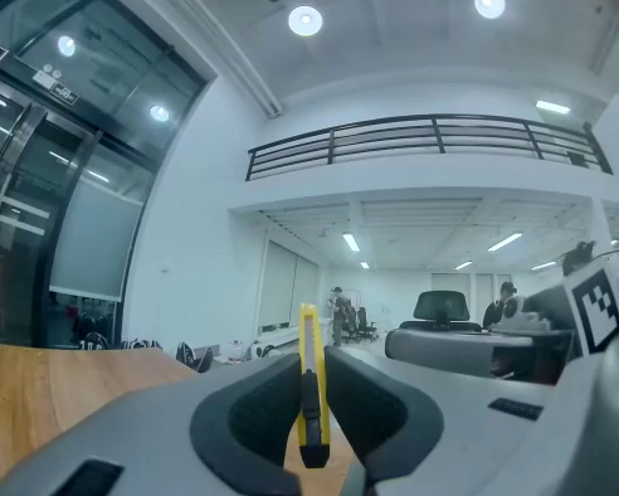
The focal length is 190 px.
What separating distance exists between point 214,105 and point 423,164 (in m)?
3.07

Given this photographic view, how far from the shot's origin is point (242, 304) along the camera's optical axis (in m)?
3.10

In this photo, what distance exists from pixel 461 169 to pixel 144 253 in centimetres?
358.2

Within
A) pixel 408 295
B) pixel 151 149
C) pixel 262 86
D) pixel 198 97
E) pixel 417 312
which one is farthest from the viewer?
pixel 408 295

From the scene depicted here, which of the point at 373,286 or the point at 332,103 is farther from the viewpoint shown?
the point at 373,286

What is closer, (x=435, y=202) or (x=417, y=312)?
(x=417, y=312)

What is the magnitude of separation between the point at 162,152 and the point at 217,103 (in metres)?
1.21

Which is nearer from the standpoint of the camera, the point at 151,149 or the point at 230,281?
the point at 151,149

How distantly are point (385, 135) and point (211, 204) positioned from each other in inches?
102.37

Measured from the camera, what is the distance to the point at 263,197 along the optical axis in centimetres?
264.2

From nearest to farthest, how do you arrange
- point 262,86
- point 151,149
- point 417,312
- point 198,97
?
point 417,312 < point 151,149 < point 198,97 < point 262,86

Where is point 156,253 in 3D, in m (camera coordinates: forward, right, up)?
(1.850, -1.757, -0.043)

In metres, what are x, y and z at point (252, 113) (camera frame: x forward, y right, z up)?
(3.187, -1.086, 2.582)

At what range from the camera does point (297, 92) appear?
3.01m

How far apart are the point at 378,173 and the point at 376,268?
4425 millimetres

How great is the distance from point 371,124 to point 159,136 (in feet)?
9.56

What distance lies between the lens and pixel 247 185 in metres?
2.83

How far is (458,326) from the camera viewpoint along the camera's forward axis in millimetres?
876

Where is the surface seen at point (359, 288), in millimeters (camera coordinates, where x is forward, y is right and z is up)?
(5971, 1617, -1322)

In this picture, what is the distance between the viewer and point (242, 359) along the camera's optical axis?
106.42 inches

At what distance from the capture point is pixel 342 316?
4448 millimetres

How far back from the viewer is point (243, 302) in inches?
123.14

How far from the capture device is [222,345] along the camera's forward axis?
262.7cm
